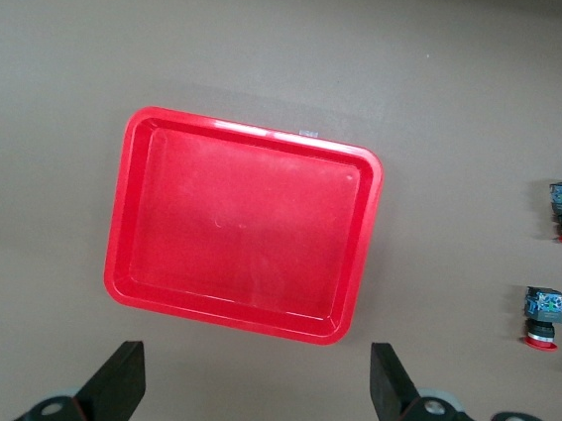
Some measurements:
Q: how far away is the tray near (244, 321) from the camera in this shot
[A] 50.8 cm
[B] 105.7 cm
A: A
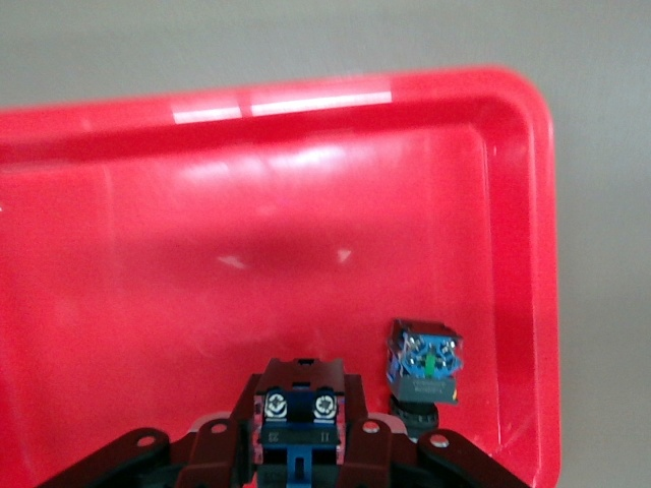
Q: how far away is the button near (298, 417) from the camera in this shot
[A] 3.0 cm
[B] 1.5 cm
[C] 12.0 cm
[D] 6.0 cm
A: C
